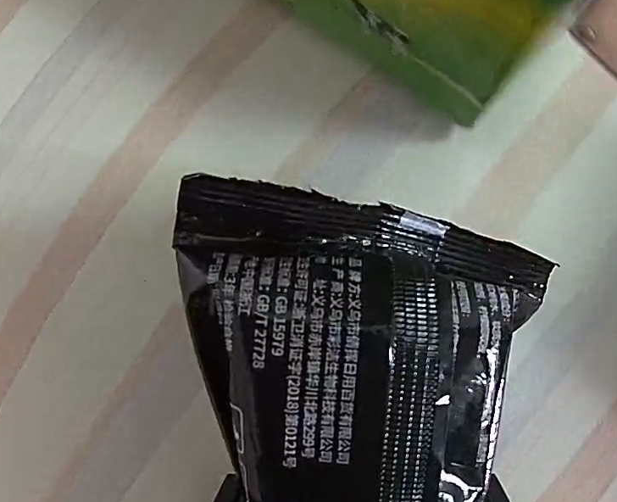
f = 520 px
[request] The spot at 167,413 closer than 300 millimetres to the lens?
[A] Yes
[B] No
[reply] A
[request] Give me the depth of the black foil packet located at 364,401.
[A] 170 millimetres
[B] 83 millimetres
[reply] B
[request] what is distance of the spot at 556,81 to the camera
[A] 135 millimetres
[B] 222 millimetres
[reply] A
[request] Estimate how far from the lens the spot at 348,64 is.
[A] 645 millimetres
[B] 137 millimetres
[C] 1401 millimetres
[D] 297 millimetres
[reply] B
[request] What distance separates the spot at 304,214 from the camera?
[A] 9 millimetres
[B] 89 millimetres
[C] 41 millimetres
[D] 19 millimetres
[reply] B
